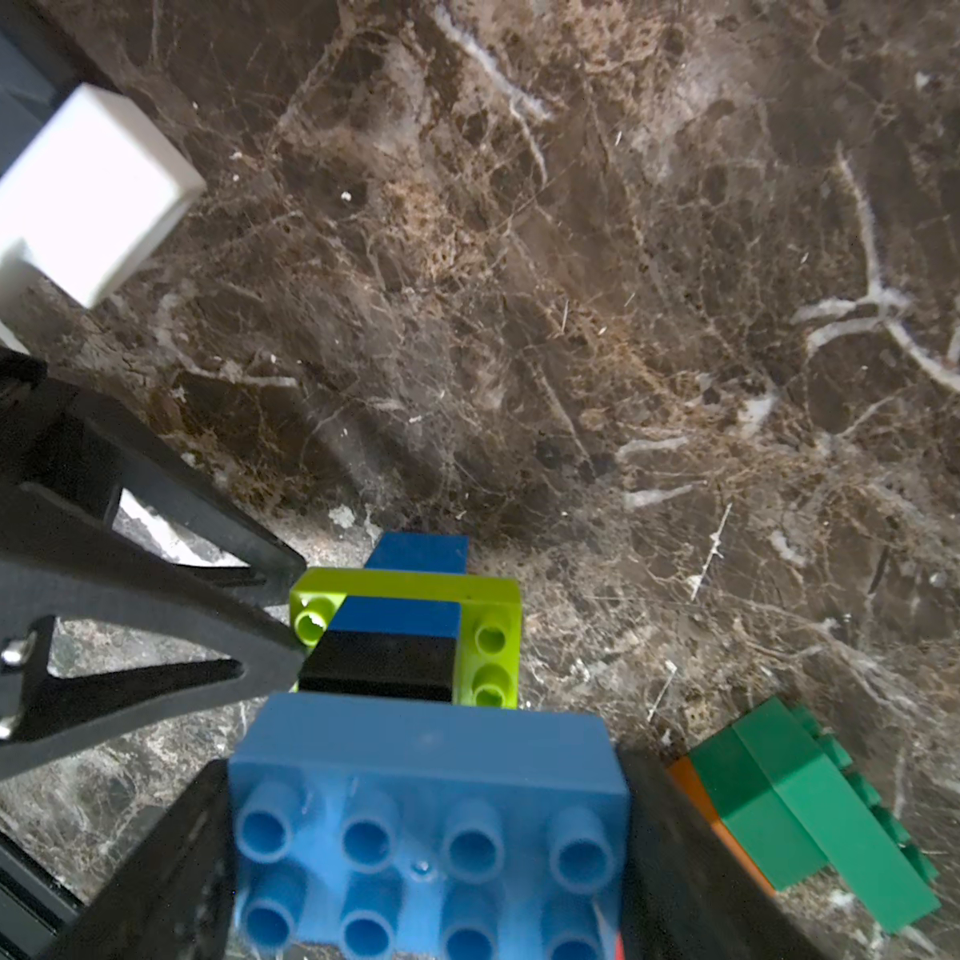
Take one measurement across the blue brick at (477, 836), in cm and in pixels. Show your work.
True size ≈ 6.0 cm
Opposite edges: (234, 819), (625, 847)
Apparent size = √((625 - 234)² + (847 - 819)²) = 392 px
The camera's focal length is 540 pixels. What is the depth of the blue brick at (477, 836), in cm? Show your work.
Depth = focal length × true size / apparent size = 540 × 6.0 / 392 = 8.3 cm
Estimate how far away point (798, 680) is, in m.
0.197
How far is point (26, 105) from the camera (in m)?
0.088
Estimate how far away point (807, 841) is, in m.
0.174
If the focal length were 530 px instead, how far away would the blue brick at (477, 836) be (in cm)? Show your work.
Depth = focal length × true size / apparent size = 530 × 6.0 / 392 = 8.1 cm
